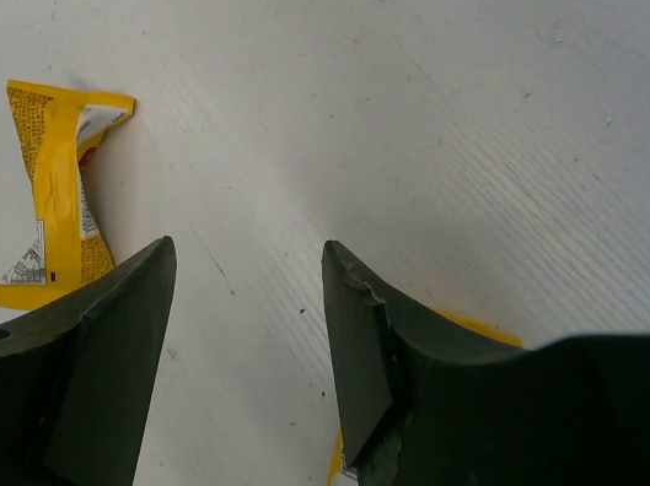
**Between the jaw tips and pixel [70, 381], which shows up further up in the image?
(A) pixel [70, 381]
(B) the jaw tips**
(B)

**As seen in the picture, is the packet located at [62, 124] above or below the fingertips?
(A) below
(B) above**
(B)

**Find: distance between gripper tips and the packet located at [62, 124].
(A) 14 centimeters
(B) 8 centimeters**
(A)

